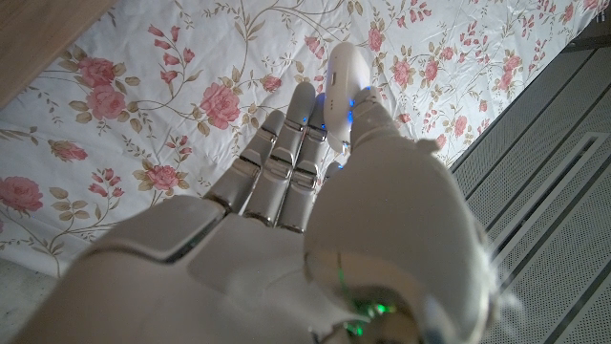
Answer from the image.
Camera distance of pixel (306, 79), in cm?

52.0 centimetres

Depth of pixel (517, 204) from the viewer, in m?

1.161 metres

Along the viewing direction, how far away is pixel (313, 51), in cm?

49.7 centimetres

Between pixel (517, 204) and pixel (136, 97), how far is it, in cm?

167.7 centimetres

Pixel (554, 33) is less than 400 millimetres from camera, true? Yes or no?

No

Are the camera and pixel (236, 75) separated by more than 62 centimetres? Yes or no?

No

